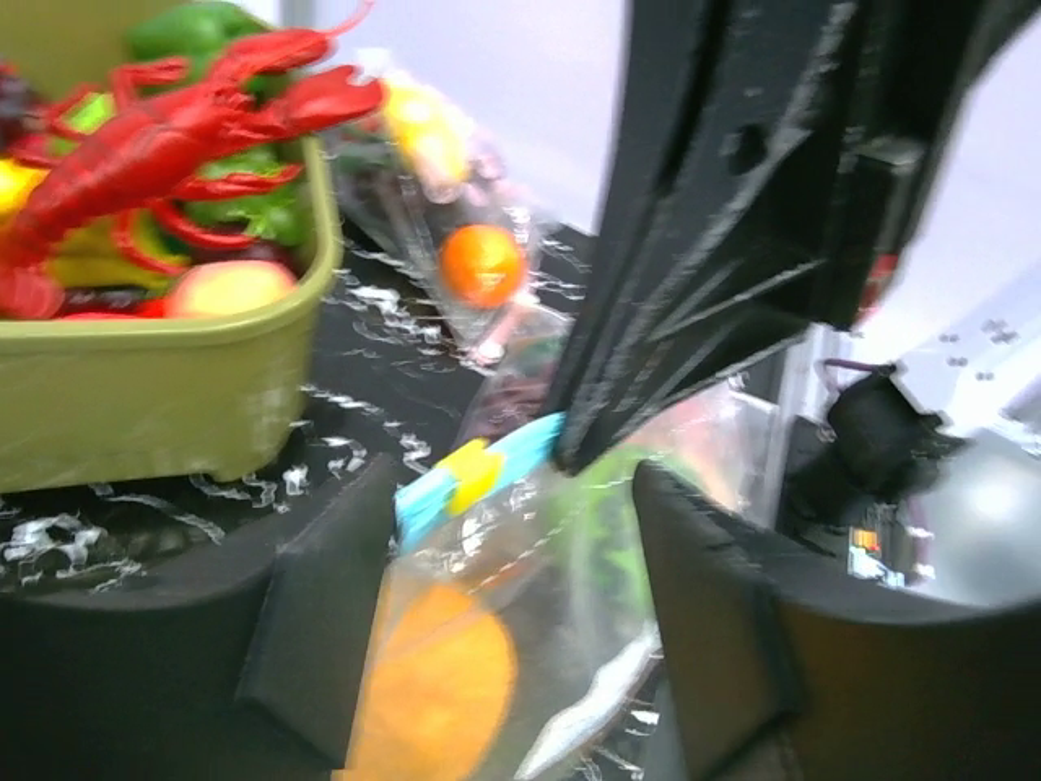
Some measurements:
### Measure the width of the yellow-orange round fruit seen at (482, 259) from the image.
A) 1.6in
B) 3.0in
B)

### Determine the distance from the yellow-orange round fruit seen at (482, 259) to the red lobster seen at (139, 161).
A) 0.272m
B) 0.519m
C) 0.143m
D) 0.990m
A)

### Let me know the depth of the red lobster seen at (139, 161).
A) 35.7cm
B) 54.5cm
A)

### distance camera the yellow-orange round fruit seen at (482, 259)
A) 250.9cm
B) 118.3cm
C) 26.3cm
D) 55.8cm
D)

